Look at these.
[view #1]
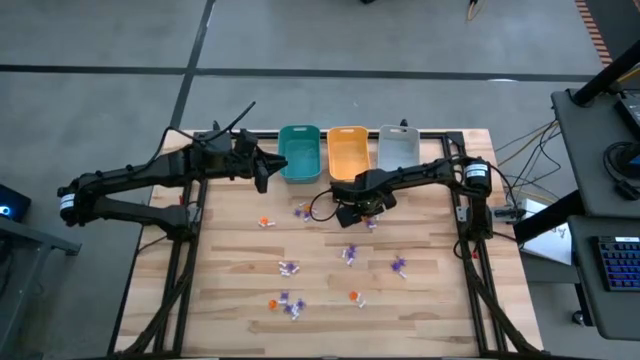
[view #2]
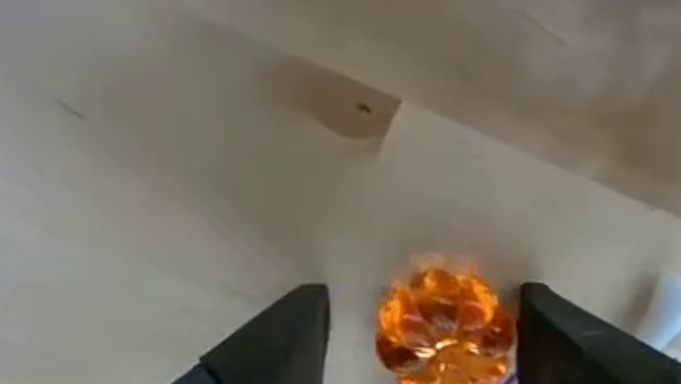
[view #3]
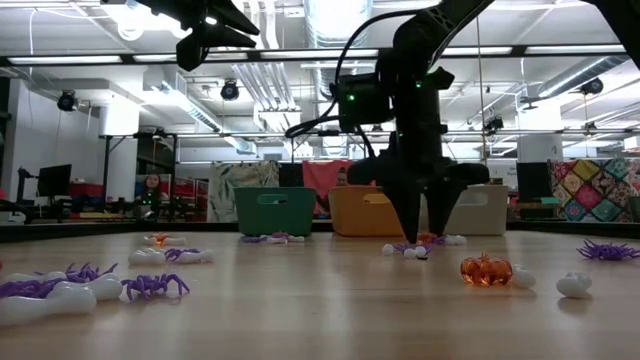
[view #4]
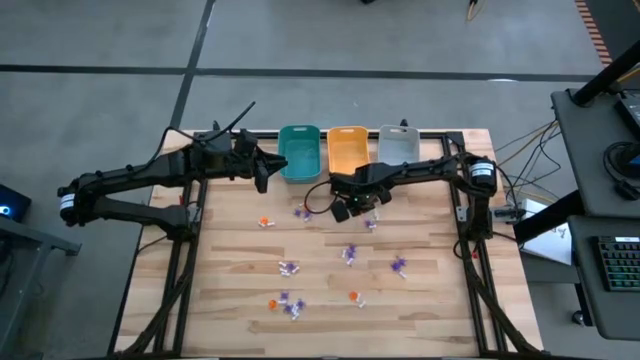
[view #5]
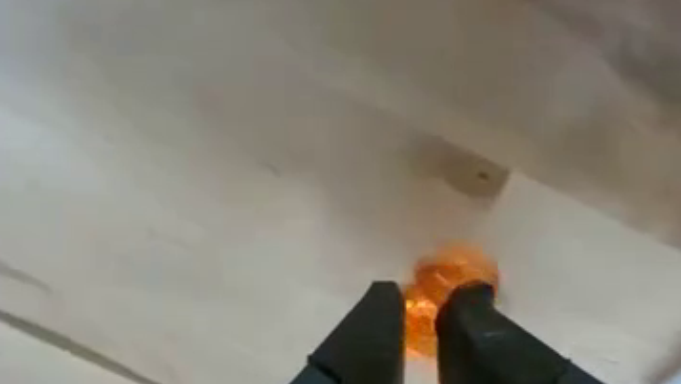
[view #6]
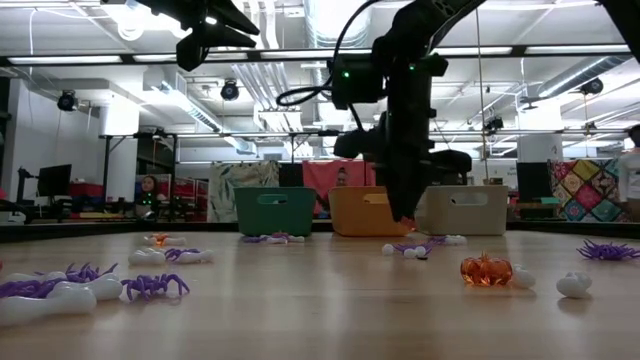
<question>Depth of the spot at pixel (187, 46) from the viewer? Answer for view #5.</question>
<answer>approximately 13.1cm</answer>
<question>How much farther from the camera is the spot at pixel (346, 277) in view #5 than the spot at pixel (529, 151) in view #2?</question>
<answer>4.0cm</answer>
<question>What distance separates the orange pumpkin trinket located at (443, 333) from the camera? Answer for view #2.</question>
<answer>approximately 10.6cm</answer>
